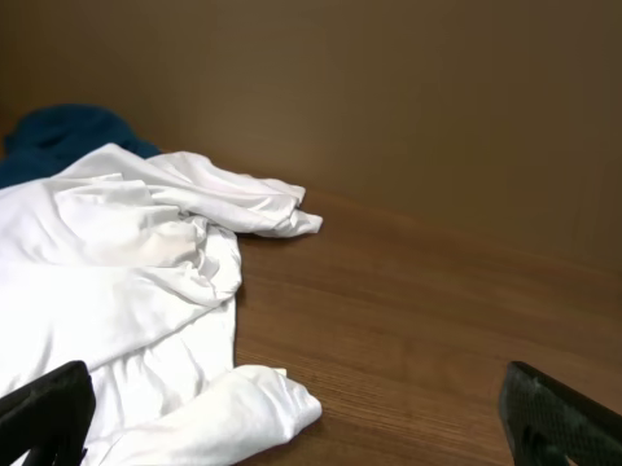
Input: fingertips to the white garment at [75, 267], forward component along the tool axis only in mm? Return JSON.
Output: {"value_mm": 207}
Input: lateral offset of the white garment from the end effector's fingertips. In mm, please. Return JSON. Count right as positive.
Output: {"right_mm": -173}
